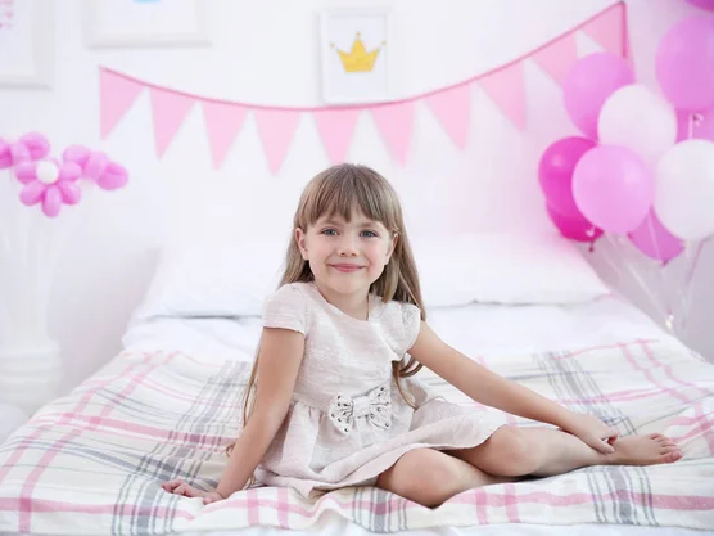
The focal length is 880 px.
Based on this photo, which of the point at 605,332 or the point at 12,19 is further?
the point at 12,19

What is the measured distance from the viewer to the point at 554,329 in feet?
7.60

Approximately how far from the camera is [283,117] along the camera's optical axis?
2895mm

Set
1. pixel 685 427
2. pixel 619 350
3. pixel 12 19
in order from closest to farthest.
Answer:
1. pixel 685 427
2. pixel 619 350
3. pixel 12 19

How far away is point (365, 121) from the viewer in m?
2.90

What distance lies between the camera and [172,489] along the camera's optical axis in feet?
4.38

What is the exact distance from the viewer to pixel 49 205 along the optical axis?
2.31m

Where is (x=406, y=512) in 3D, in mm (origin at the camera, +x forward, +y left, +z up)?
(1181, -67, -329)

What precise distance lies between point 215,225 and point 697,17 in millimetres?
1637

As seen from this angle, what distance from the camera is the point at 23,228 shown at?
2470 mm

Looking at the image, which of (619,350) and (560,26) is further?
(560,26)

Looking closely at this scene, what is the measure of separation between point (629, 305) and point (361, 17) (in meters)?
1.24

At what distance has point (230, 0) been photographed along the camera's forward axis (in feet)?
9.36

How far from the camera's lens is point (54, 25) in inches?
111

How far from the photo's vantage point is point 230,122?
290cm

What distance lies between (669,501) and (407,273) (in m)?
0.59

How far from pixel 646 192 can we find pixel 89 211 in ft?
5.76

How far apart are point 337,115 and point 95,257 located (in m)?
0.94

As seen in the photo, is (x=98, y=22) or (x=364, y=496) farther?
(x=98, y=22)

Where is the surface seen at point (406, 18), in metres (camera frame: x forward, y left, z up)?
(2.86, -0.16, 0.81)

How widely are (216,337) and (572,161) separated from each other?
3.81 ft

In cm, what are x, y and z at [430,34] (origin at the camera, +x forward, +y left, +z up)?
(287, -24, 76)

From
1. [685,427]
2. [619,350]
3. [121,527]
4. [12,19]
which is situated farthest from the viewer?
[12,19]
